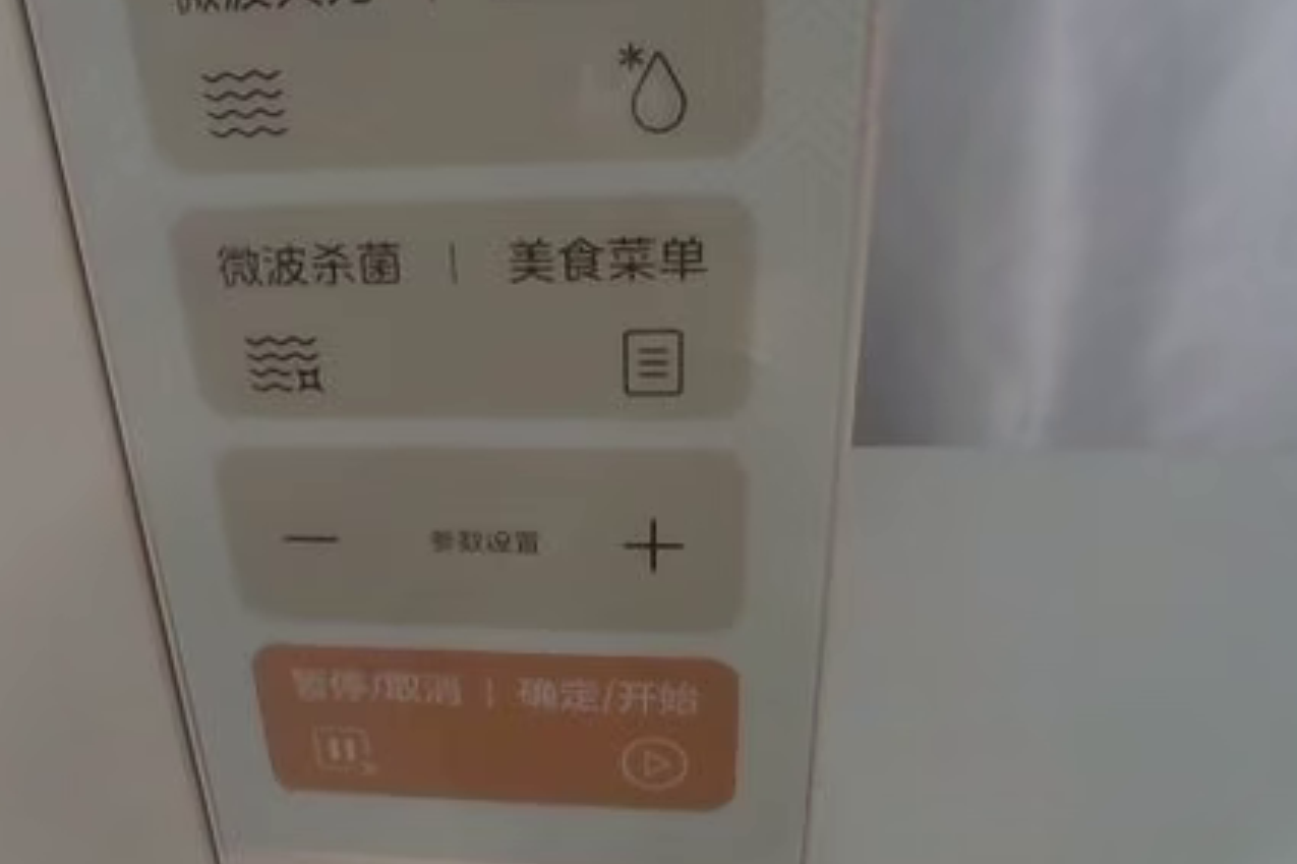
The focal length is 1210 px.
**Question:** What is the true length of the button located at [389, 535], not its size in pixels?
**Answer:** Roughly 0.059 m.

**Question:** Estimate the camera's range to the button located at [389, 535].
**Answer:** Roughly 0.136 m.

